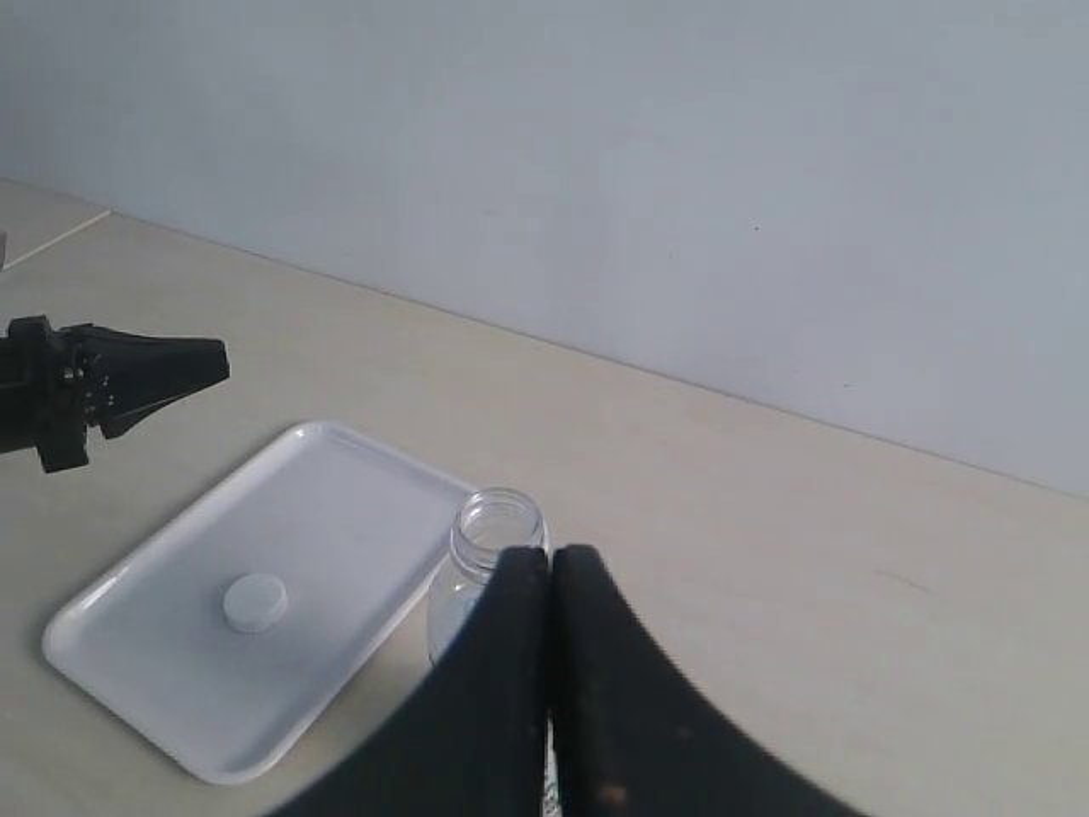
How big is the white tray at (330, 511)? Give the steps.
Actual size ≈ 25.6 cm
Edge pixels: (134, 726), (379, 445)
Size in the image = √((379 − 134)² + (726 − 445)²) = 373 px
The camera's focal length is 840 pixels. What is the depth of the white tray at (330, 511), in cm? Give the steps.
Depth = focal length × actual size ÷ size in the image = 840 × 25.6 ÷ 373 = 57.7 cm
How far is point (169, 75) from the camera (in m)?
0.801
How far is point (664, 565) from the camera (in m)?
0.602
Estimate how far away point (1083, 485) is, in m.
0.648
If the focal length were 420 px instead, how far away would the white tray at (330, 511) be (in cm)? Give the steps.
Depth = focal length × actual size ÷ size in the image = 420 × 25.6 ÷ 373 = 28.8 cm
